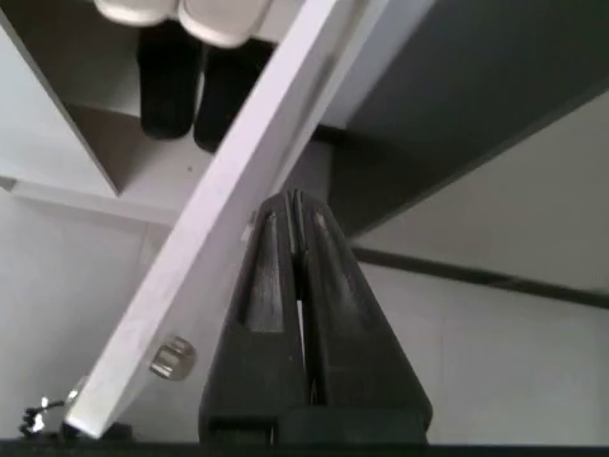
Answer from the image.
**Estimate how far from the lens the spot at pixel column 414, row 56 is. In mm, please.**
about 634 mm

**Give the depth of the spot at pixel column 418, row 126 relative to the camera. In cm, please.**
about 59.7 cm

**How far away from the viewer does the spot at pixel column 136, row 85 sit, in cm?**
about 56.2 cm

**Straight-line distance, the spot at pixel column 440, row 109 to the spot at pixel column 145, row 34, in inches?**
about 15.7 in

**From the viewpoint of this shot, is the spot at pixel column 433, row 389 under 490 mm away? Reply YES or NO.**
NO

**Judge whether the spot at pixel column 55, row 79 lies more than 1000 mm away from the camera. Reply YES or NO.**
NO

